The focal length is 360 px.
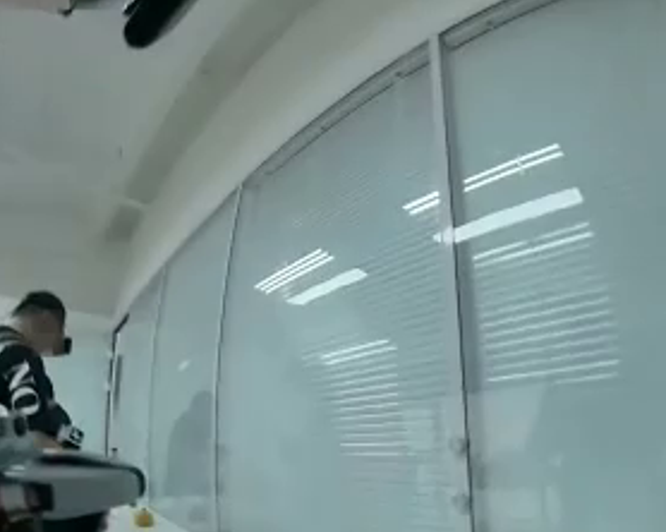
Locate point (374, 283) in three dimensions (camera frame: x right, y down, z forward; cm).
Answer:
(10.3, 4.4, 92.7)

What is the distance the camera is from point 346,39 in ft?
5.624

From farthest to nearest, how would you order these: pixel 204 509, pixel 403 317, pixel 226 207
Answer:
pixel 226 207
pixel 204 509
pixel 403 317

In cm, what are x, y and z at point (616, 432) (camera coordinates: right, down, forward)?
(42.3, 24.2, 39.2)

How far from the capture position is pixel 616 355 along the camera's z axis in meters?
0.440

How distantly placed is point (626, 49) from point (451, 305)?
736mm

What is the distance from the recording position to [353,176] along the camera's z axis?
3.885ft

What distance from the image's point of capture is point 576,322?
1.691 ft

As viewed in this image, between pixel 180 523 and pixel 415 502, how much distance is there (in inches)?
55.69

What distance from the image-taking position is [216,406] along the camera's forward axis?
140.6cm

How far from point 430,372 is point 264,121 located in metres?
1.752

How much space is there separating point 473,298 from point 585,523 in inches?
18.78

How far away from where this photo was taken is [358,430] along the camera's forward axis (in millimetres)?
804

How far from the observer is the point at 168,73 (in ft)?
8.455

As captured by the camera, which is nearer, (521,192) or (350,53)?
(521,192)

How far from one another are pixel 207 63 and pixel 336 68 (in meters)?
1.440

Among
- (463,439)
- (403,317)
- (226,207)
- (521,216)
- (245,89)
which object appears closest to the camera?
(463,439)

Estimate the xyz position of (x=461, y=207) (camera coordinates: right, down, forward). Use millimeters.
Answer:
(285, -144, 811)

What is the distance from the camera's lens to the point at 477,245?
0.736 metres

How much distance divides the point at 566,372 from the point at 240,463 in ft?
3.629

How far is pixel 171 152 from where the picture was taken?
3323 mm

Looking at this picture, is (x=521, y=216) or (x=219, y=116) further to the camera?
(x=219, y=116)

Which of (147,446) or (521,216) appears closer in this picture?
(521,216)
